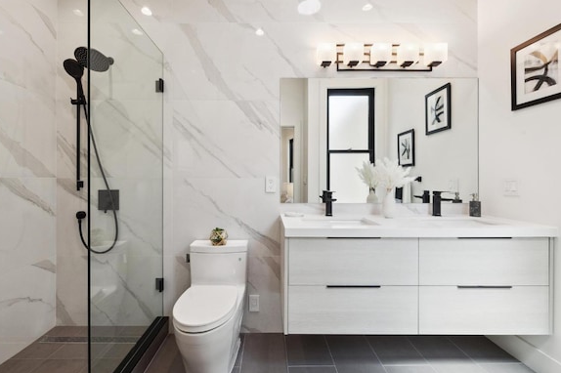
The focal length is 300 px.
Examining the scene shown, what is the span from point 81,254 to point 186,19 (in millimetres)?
1885

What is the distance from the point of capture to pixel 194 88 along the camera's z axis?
7.01ft

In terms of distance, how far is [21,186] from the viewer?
1.82 metres

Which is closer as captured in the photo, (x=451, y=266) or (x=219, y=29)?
(x=451, y=266)

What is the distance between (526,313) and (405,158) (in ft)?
3.71

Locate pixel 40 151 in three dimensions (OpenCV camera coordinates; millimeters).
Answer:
(-1644, -238, 1969)

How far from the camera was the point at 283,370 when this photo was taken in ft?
5.82

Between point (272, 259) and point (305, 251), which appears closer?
point (305, 251)

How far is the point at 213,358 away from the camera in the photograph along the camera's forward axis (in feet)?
4.99

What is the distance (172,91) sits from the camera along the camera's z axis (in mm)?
2127

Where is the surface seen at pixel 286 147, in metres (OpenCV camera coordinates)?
(0.04, -0.28, 2.19)

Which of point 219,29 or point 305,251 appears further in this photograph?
point 219,29

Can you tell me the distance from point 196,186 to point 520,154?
211 cm

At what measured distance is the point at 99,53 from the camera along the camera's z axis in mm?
1274

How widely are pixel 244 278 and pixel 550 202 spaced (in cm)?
183

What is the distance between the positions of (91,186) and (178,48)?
135cm

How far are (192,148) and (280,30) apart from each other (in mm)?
1077

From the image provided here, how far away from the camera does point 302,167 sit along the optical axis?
2.20 meters

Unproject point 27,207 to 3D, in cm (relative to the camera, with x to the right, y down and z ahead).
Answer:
(-164, 14, 187)

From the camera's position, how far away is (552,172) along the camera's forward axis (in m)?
1.70

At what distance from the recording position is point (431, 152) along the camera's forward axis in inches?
87.8
